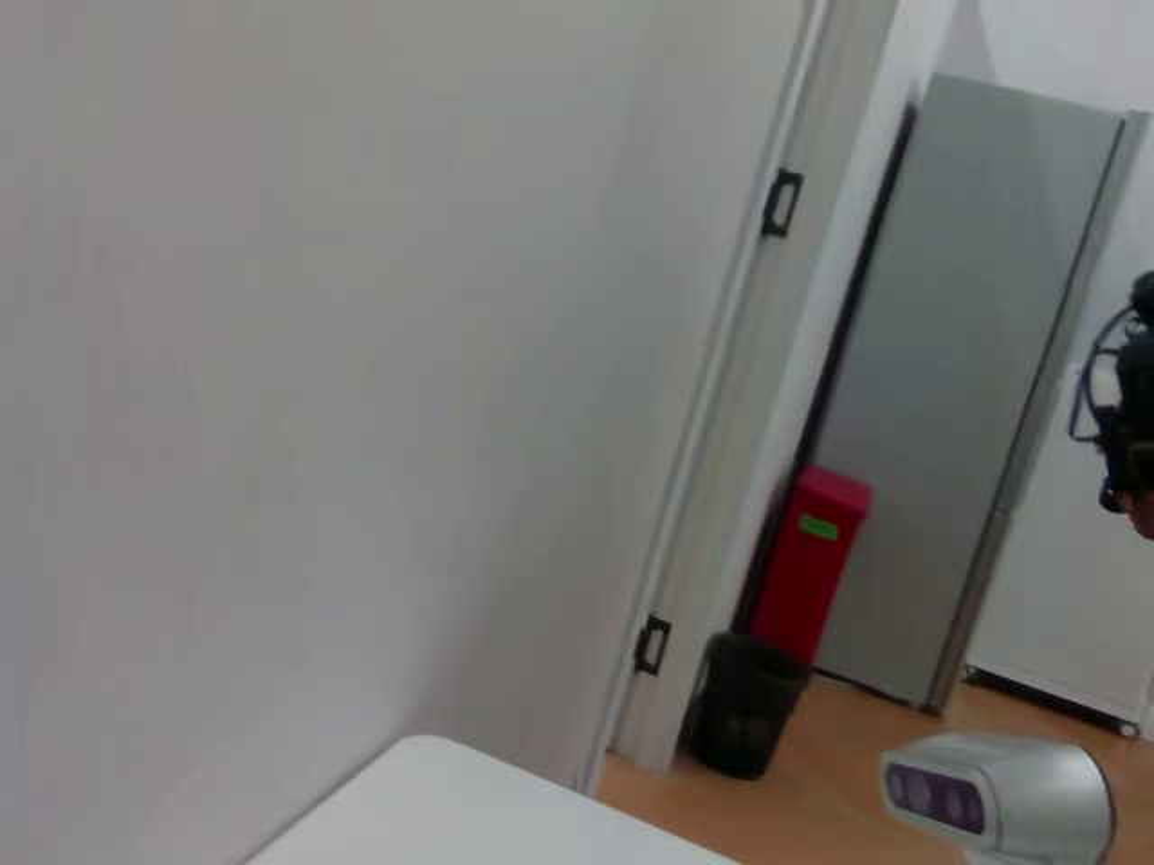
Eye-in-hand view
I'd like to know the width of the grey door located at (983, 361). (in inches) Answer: Approx. 19.5 inches
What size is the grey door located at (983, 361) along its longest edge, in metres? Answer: Approx. 1.624 metres
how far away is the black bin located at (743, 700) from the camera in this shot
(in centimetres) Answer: Approx. 248.8 centimetres
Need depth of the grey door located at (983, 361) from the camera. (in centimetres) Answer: Approx. 293.5 centimetres
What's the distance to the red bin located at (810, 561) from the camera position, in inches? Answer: Approx. 111.7 inches
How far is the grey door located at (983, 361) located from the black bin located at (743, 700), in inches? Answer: Approx. 45.5 inches
